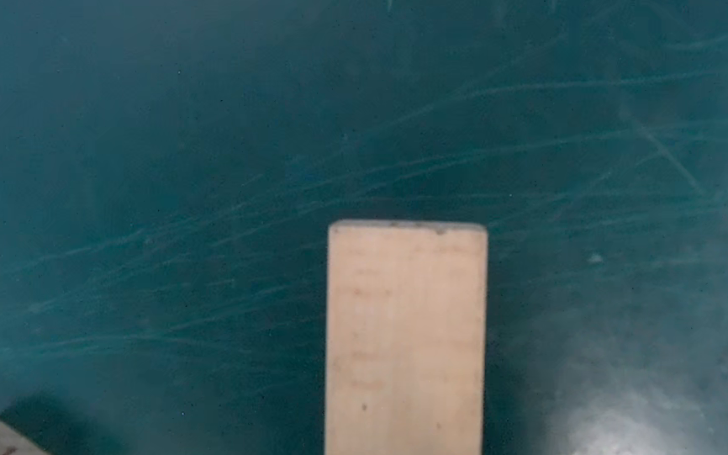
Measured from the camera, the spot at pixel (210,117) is 10.3 cm away.
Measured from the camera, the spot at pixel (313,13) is 9.9 cm away.
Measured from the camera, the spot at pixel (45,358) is 11.1 cm away.
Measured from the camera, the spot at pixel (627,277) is 9.7 cm away.
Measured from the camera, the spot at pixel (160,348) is 10.8 cm away.
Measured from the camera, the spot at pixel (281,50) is 10.0 cm away.
